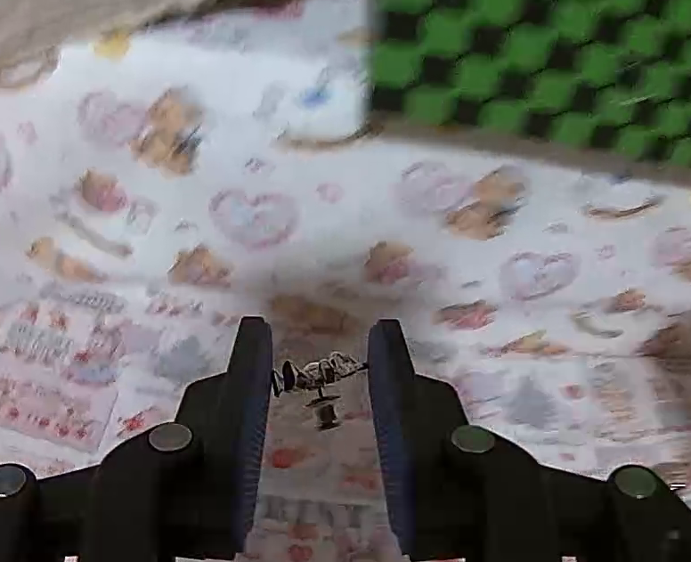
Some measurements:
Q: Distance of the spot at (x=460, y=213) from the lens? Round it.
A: 22 cm
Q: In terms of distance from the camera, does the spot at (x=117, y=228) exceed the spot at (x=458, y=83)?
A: yes
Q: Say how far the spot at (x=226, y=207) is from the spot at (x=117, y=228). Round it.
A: 6 cm
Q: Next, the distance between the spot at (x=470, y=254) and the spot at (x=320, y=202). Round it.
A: 7 cm
